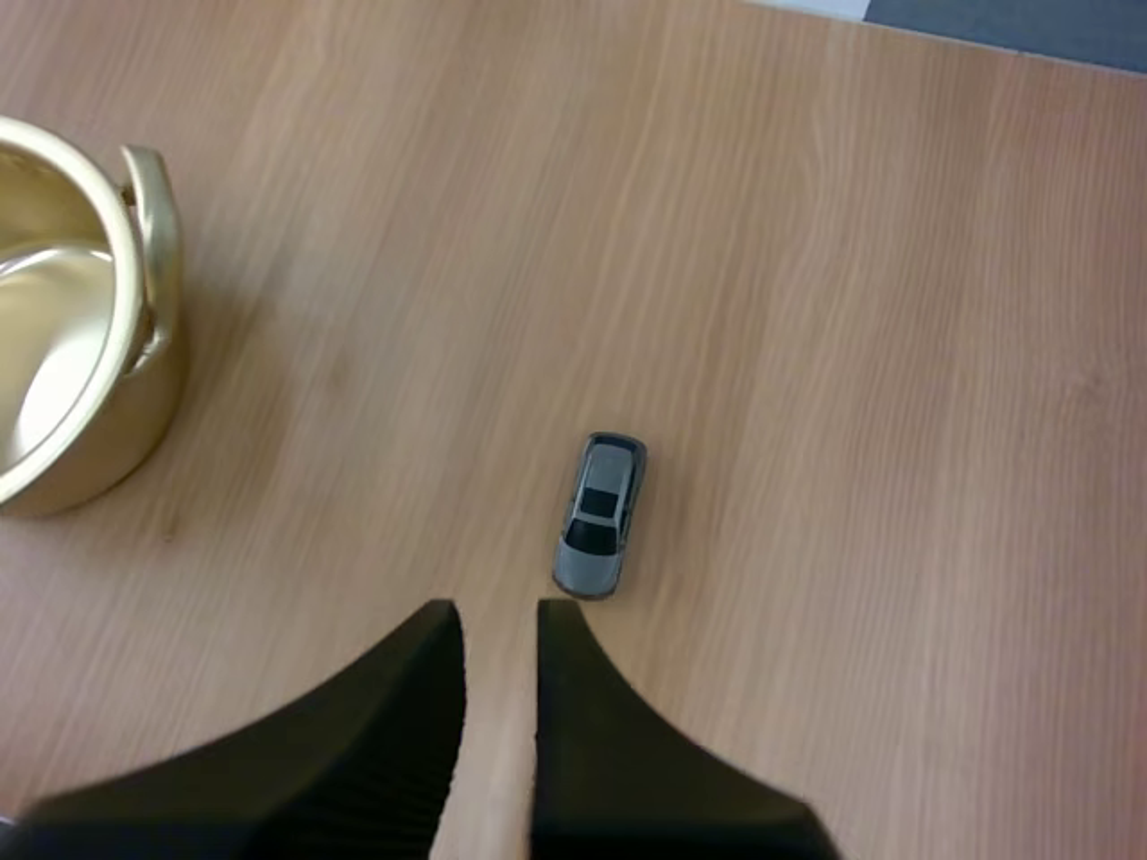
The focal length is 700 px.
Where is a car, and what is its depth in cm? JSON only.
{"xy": [599, 515], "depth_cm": 27.3}
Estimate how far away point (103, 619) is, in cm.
28.9
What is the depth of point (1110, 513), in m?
0.29
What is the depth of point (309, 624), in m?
0.29
